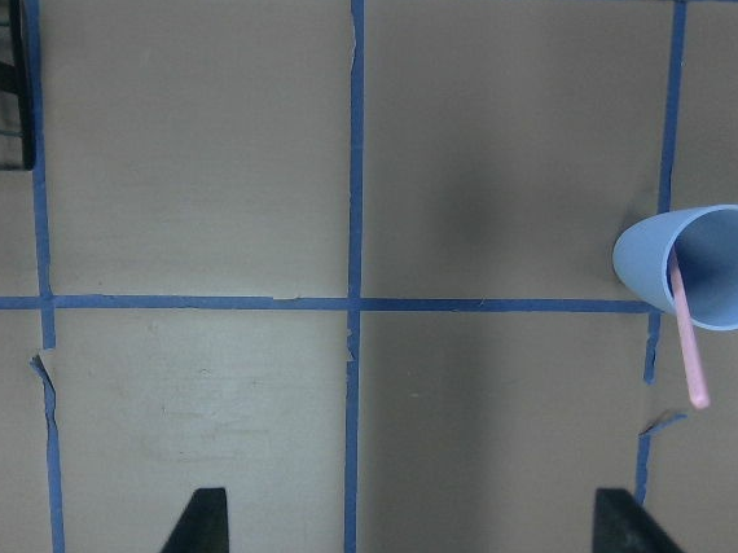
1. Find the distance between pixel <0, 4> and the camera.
About 17.2 inches.
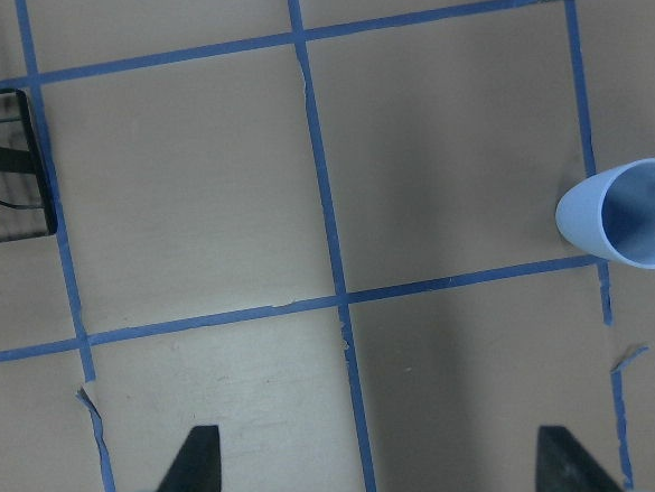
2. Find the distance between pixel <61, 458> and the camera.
About 19.3 inches.
